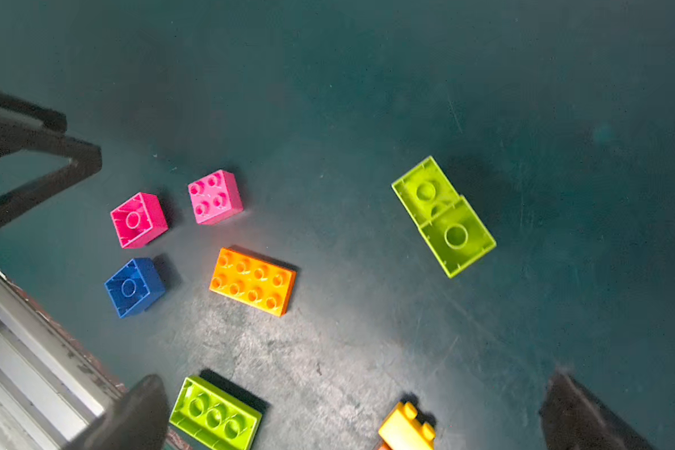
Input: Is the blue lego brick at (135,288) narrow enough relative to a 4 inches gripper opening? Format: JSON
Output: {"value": true}
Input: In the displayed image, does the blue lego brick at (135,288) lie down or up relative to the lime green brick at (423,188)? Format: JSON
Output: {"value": "down"}
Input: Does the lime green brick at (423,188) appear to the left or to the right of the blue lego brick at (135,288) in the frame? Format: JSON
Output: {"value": "right"}
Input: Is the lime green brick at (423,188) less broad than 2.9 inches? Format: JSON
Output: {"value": true}
